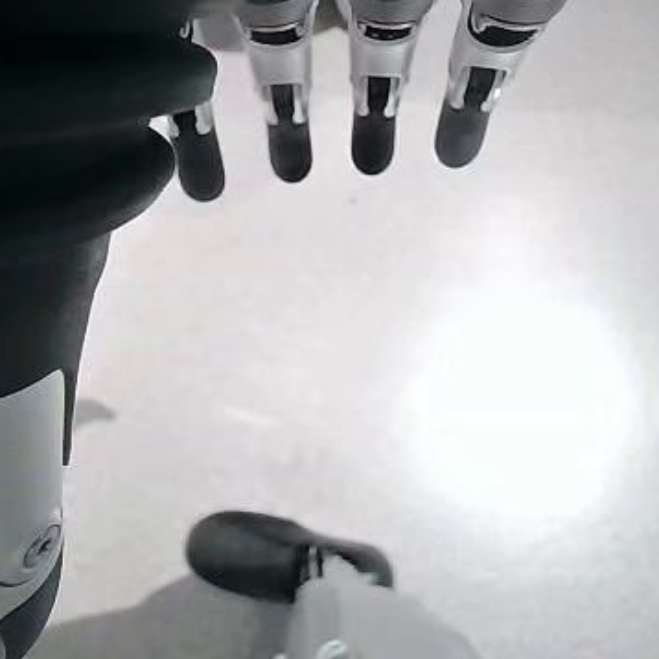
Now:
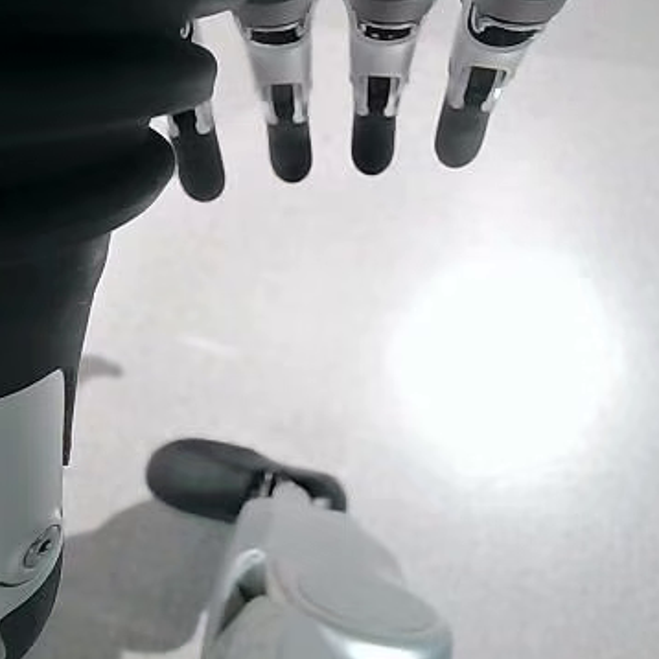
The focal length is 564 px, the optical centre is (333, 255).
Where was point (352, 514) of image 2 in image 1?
[403, 591]
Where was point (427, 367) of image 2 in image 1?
[466, 429]
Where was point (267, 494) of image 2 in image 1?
[318, 572]
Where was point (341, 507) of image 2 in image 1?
[388, 582]
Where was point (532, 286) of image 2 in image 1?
[566, 342]
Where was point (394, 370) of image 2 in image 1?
[433, 434]
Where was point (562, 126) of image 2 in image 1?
[582, 182]
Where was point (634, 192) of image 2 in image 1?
[658, 244]
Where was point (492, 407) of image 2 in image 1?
[534, 469]
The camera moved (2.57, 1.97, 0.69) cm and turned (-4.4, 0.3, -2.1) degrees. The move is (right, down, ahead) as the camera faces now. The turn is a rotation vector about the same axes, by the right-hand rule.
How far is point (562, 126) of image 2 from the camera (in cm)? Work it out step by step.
Same point in image 1: (582, 182)
Lens distortion: small
With the camera's turn undone = (582, 182) rotated by (4.4, -0.3, 2.1) degrees = (585, 147)
Disparity in x = 585 - 562 = 23 px
Pixels from centre = 585 - 333 = 252 px
Depth = (focal length * move right - pixels from centre * move ahead) / disparity = (564 * 2.57 - 252 * 0.69) / 23 = (1449.48 - 173.88) / 23 = 1275.6 / 23 = 55.5 cm
